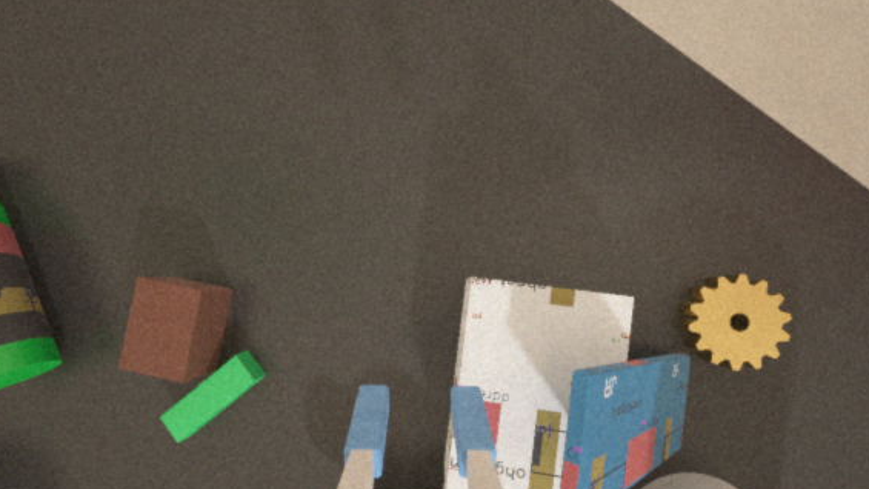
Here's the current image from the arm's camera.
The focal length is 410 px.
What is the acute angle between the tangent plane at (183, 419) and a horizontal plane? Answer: 0 deg.
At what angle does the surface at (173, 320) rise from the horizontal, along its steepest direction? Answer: 0 deg.
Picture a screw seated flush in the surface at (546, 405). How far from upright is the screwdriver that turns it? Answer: 0 deg.
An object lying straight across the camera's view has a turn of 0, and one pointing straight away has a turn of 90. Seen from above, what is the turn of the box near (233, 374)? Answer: 39 deg.
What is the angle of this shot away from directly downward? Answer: 5 deg.
